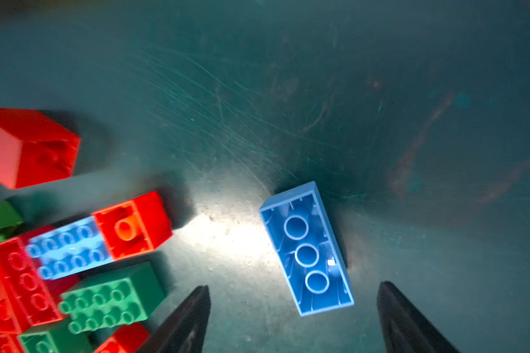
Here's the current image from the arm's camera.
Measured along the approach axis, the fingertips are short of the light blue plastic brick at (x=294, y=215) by 28 mm.
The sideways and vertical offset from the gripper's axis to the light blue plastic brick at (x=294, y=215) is 6 mm to the right and 22 mm up.
